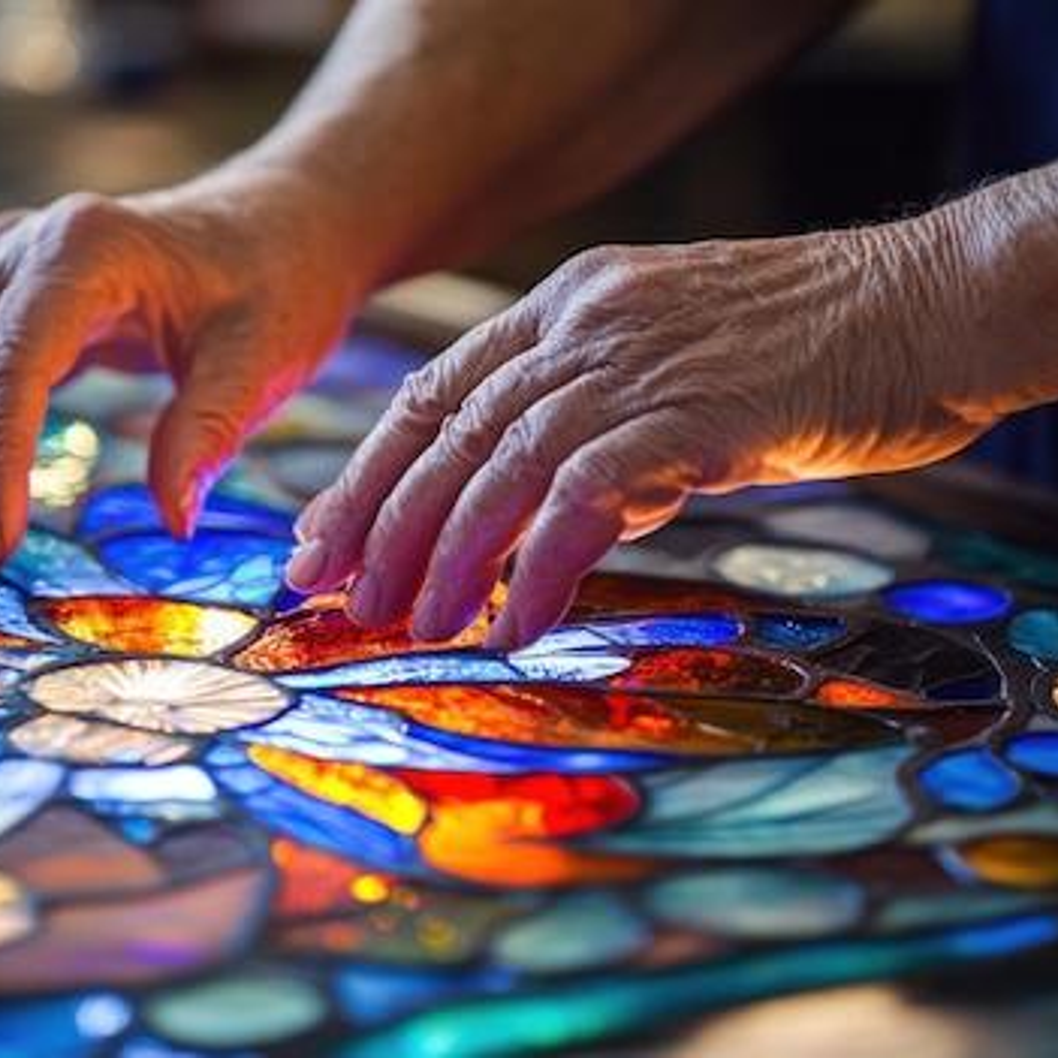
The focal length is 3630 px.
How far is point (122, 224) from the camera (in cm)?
107.4
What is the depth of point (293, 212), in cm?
112.4
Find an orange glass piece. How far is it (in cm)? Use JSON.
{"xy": [149, 625], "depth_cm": 95.6}
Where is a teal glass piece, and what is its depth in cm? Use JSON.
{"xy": [767, 806], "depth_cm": 83.1}
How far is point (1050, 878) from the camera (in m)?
0.793
